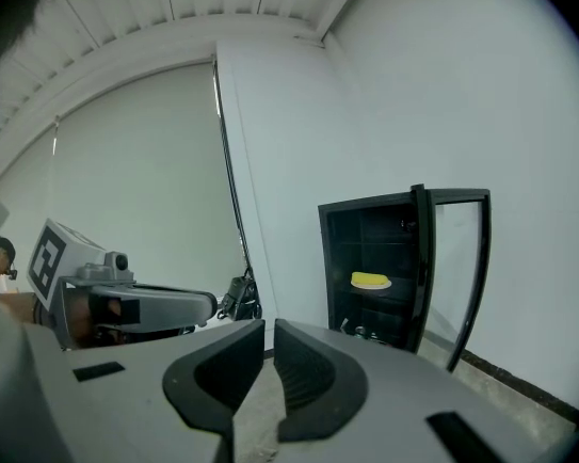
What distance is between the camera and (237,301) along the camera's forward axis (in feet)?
3.29

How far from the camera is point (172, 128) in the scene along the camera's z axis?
0.91 m

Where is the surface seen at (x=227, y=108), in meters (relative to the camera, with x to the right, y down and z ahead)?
(-0.404, -0.857, 0.922)

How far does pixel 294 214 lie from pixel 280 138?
0.51 m

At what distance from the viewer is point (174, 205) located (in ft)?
3.19

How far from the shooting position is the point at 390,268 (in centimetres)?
73.6

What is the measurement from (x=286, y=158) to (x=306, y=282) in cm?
83.4

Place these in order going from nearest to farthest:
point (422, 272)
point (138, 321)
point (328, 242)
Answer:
point (138, 321), point (422, 272), point (328, 242)

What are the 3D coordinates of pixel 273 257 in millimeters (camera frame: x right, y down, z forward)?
(-103, 169, 1029)

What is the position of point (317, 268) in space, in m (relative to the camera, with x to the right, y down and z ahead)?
(0.192, 0.250, 1.083)

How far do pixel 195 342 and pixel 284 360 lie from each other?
0.06 meters

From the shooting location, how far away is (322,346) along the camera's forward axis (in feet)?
0.22

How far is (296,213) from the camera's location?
103.2cm

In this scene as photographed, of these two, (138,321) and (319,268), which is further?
(319,268)

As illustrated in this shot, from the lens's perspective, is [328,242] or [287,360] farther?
[328,242]

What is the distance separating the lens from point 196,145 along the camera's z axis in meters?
0.98

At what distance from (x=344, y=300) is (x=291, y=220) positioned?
1.852 feet

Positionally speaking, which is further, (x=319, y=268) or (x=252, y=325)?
(x=319, y=268)

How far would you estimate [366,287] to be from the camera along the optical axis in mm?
666

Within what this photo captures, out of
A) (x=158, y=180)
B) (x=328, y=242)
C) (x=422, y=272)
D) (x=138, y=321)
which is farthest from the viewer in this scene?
(x=158, y=180)

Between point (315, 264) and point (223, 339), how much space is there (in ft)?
3.43

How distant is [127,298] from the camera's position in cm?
7.9

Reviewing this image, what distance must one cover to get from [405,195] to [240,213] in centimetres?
85.3
